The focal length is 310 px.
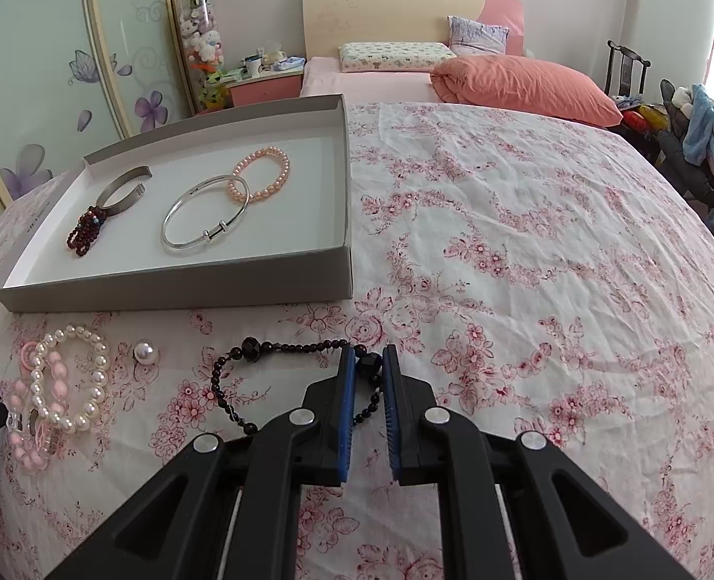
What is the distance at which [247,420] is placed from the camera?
0.373ft

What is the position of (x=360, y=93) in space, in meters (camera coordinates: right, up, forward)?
(0.008, 0.813, 1.119)

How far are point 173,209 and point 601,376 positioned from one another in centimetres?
28.5

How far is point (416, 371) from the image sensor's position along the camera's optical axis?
0.411 ft

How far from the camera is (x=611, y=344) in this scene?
0.399 ft

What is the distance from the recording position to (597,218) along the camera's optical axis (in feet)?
0.59

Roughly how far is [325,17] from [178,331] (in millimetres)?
2064

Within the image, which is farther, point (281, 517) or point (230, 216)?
point (230, 216)

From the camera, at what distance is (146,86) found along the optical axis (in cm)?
117.0

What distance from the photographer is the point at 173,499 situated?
4.8cm

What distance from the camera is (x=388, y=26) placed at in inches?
55.78

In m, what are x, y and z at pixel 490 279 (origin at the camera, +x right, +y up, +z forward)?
(0.069, 0.005, 0.151)

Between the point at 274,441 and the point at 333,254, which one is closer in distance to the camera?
the point at 274,441

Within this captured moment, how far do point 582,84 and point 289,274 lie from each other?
129.6 cm

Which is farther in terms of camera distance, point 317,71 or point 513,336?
point 317,71

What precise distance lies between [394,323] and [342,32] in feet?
6.76

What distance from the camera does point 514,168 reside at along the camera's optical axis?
216 millimetres

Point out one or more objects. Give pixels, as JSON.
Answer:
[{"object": "black bead bracelet", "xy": [248, 349]}]
